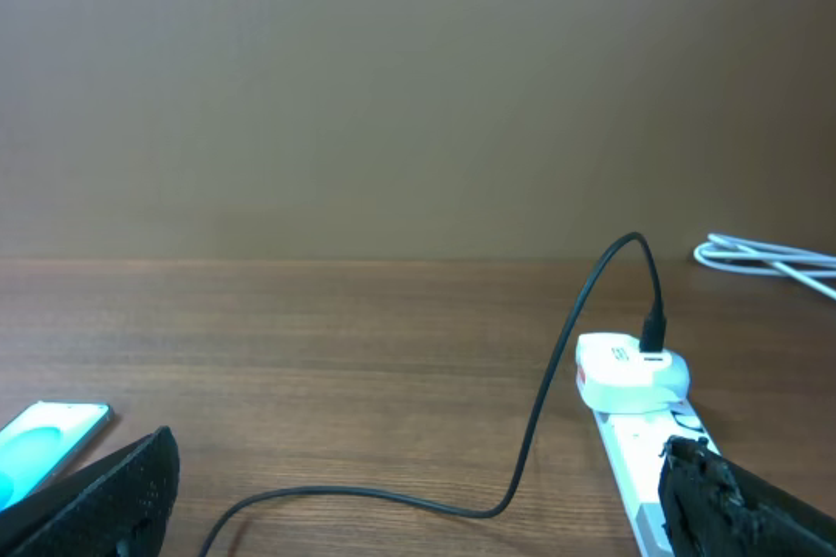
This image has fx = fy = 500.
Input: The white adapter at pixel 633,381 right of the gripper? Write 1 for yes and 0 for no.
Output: 1
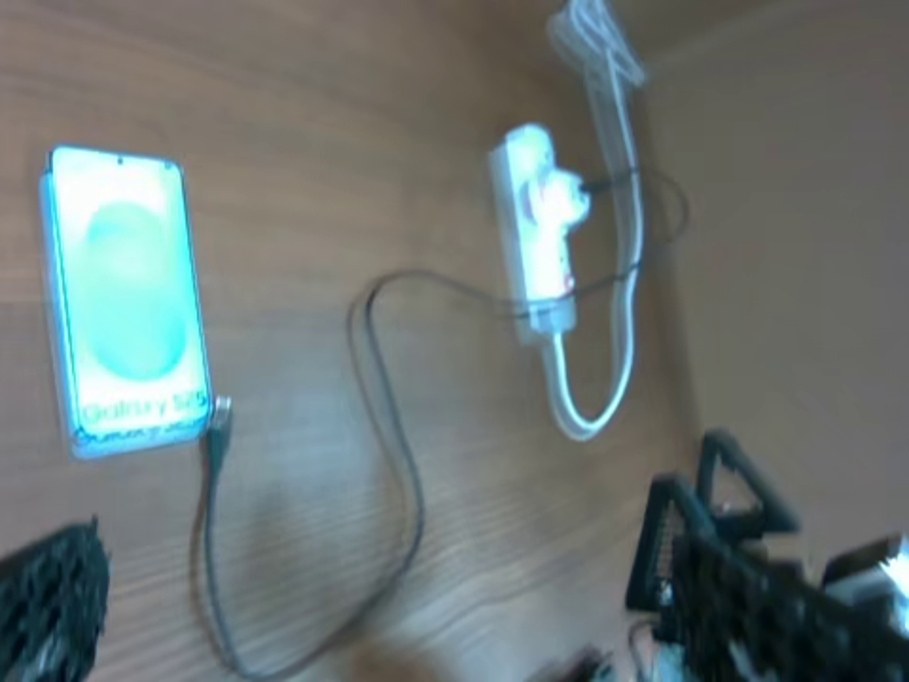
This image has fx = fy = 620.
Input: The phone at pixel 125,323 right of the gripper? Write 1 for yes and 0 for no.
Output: 0
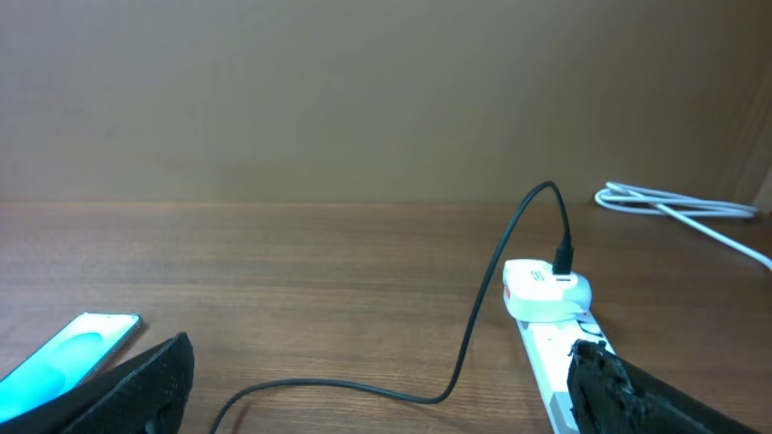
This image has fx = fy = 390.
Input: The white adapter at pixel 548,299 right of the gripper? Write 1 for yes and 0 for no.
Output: 1
